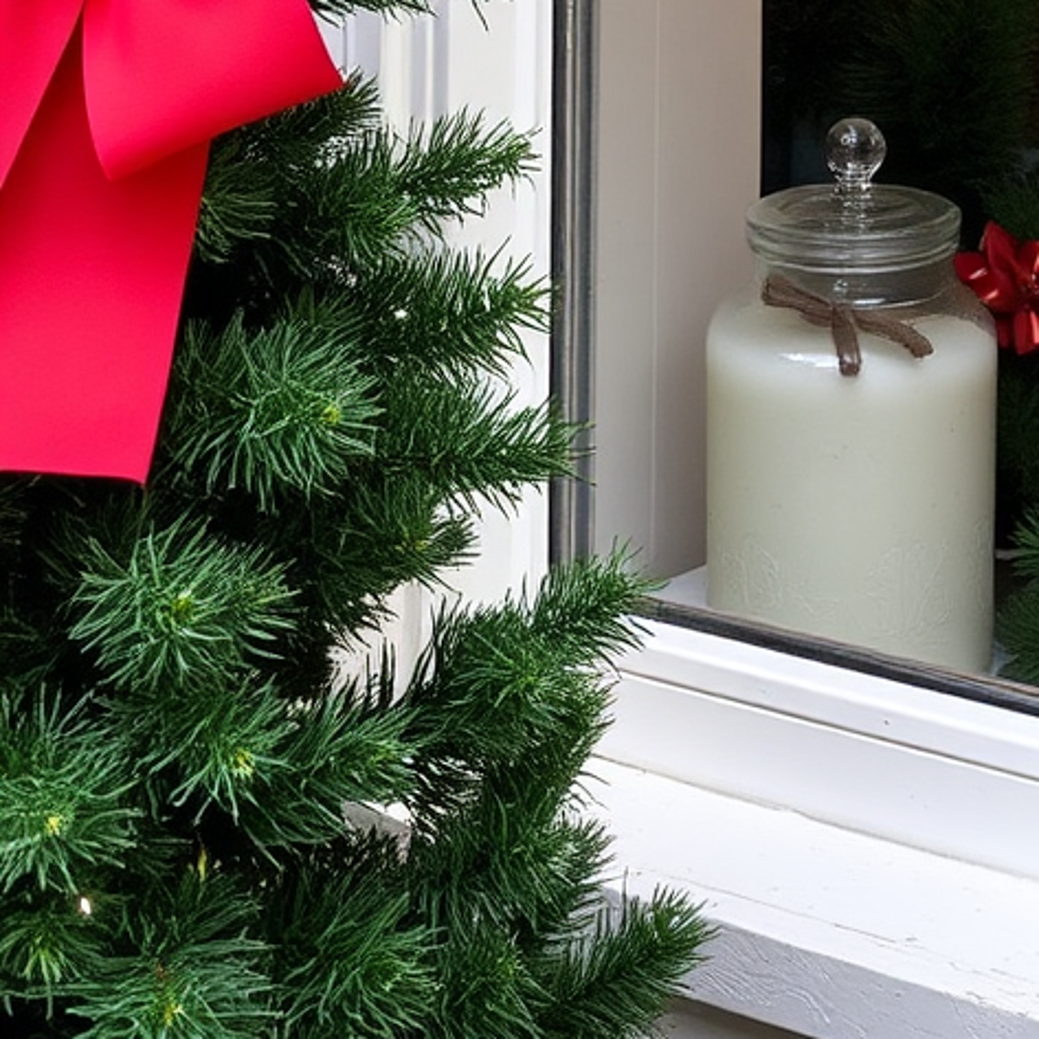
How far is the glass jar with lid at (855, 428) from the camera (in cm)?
294.1
